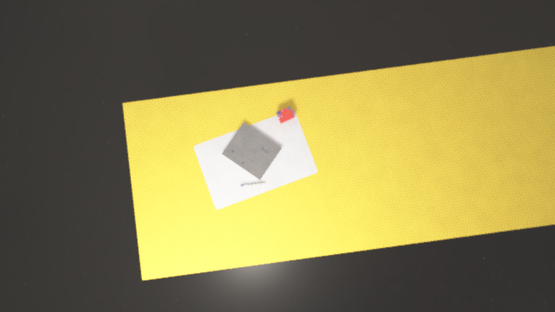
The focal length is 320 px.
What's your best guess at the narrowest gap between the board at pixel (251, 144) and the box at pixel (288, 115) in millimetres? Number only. 73
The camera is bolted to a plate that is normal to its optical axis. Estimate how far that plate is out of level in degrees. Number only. 3
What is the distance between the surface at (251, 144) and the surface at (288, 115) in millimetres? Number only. 170
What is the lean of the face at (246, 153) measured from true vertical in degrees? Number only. 89
